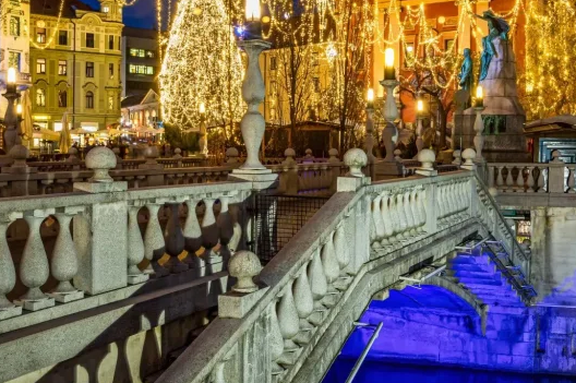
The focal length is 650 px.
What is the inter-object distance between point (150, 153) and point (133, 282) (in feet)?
35.4

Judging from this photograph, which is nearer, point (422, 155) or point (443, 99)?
point (422, 155)

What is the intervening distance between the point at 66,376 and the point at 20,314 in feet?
2.40

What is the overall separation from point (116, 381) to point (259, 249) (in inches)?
104

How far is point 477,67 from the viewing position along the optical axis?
34.9 metres

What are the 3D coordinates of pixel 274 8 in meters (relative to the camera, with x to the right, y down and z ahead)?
(-0.68, -9.27, 32.41)

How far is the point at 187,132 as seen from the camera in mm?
31492

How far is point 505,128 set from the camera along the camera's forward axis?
2102 centimetres

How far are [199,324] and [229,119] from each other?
21.4 metres

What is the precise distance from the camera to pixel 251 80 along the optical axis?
8.11 metres

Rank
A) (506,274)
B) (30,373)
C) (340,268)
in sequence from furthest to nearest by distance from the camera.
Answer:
(506,274), (340,268), (30,373)

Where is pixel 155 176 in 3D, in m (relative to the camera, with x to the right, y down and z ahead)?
(-2.25, -0.28, 11.34)

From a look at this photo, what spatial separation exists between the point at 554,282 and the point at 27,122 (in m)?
34.6

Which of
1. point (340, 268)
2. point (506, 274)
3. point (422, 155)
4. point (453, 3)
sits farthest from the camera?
point (453, 3)

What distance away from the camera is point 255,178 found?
7632 millimetres

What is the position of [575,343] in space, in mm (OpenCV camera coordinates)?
(7463, 3907, 17008)

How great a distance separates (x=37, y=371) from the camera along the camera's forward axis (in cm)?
495

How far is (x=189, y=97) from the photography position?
33.9 meters

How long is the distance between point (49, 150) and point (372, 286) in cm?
3570

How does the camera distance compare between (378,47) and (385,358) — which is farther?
(378,47)

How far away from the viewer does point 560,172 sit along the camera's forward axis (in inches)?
647

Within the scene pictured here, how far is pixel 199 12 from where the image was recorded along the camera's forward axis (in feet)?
110

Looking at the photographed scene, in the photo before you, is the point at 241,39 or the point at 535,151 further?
the point at 535,151
